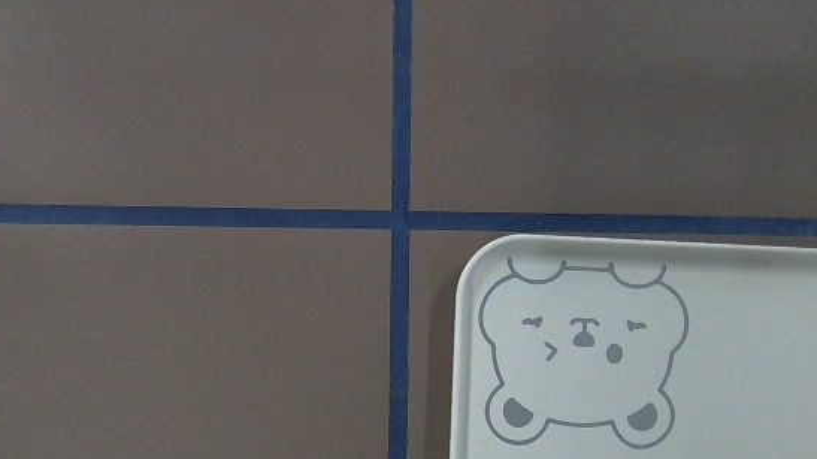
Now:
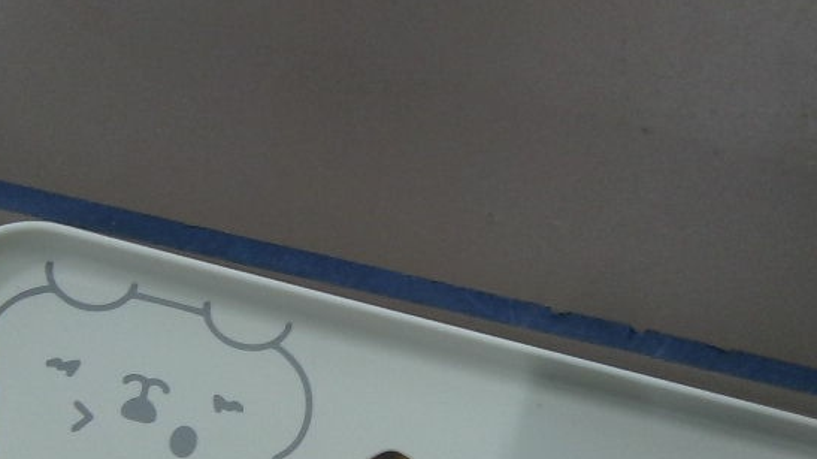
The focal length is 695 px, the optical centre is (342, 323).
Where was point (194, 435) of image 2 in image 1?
[620, 348]
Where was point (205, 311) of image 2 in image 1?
[610, 269]
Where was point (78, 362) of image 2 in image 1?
[540, 318]
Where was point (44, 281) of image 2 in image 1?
[508, 272]
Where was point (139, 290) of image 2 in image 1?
[567, 264]
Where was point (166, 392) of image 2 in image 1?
[597, 325]
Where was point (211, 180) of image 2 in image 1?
[593, 182]
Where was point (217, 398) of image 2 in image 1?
[629, 322]
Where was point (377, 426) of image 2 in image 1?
[729, 320]
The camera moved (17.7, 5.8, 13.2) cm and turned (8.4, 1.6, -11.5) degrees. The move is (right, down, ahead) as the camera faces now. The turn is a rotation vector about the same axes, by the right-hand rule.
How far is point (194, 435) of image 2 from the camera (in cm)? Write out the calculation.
Same point in image 1: (620, 348)
Lens distortion: small
Corrected for the turn = (620, 348) rotated by (-8.4, -1.6, 11.5) degrees = (583, 504)
Disparity in x = 583 - 194 = 389 px
Pixels from centre = 583 - 342 = 241 px
Depth = (focal length * move right - pixels from centre * move ahead) / disparity = (695 * 17.7 - 241 * 13.2) / 389 = (12301.5 - 3181.2) / 389 = 9120.3 / 389 = 23.4 cm
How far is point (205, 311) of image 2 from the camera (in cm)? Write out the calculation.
Same point in image 1: (610, 269)
Lens distortion: small
Corrected for the turn = (610, 269) rotated by (-8.4, -1.6, 11.5) degrees = (584, 423)
Disparity in x = 584 - 205 = 379 px
Pixels from centre = 584 - 342 = 242 px
Depth = (focal length * move right - pixels from centre * move ahead) / disparity = (695 * 17.7 - 242 * 13.2) / 379 = (12301.5 - 3194.4) / 379 = 9107.1 / 379 = 24.0 cm
